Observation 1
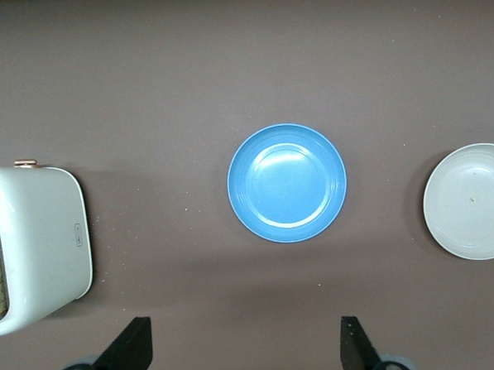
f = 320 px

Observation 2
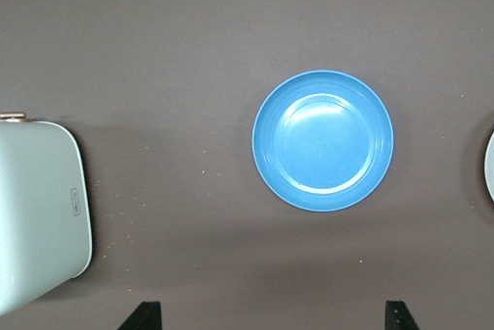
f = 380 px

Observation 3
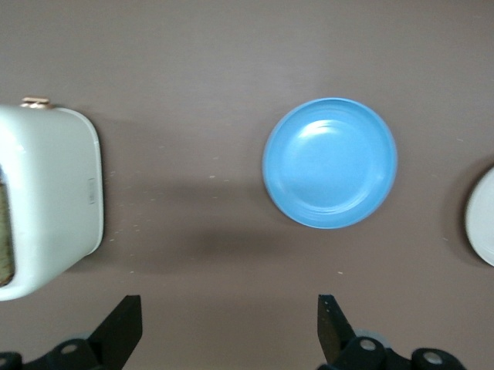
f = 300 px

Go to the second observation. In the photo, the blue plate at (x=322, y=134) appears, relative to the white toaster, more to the right.
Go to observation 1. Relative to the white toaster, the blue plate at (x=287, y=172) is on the right in the image.
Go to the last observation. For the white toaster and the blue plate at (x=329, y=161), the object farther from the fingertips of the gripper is the blue plate.
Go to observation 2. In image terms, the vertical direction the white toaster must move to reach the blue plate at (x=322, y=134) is up.
